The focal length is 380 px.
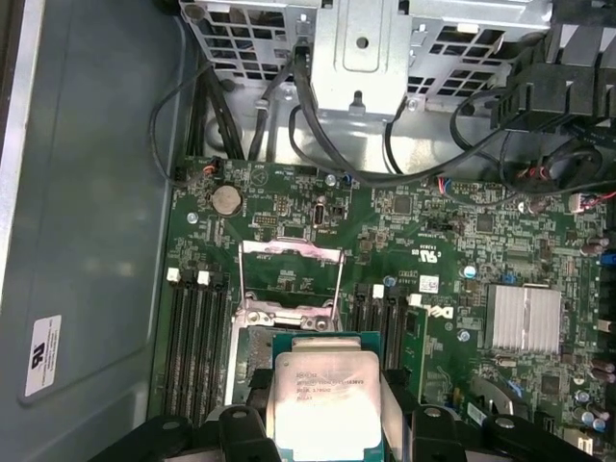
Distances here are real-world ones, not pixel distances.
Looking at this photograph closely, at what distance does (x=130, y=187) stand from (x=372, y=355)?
15.9 centimetres

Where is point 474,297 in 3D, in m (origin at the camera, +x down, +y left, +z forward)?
(0.043, -0.116, 0.261)

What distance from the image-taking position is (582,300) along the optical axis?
0.259m

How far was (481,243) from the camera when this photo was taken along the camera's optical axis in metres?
0.264

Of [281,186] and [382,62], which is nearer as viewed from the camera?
[382,62]

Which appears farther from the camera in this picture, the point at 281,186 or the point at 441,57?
the point at 281,186

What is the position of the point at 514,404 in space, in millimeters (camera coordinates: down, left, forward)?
(86, -106, 192)

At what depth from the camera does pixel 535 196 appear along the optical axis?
0.264m

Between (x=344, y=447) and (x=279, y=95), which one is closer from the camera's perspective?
(x=344, y=447)

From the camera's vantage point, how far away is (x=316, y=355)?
15.7 cm

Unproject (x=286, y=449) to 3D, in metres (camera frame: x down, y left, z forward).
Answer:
(0.086, 0.008, 0.153)

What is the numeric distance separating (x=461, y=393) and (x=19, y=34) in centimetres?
28.4

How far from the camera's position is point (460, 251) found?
0.264m

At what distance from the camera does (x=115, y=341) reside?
0.215 m

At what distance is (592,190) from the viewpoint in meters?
0.265

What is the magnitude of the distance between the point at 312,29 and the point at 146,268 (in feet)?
0.572

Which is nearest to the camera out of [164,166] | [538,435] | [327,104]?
[538,435]

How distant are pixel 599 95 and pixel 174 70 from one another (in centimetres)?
25.3

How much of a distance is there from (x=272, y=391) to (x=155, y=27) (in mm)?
215

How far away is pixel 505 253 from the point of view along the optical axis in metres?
0.263

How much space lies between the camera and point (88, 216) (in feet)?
0.576

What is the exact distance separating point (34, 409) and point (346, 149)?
23.5cm

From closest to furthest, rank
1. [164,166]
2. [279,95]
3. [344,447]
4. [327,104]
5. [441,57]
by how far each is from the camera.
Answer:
[344,447], [327,104], [441,57], [164,166], [279,95]
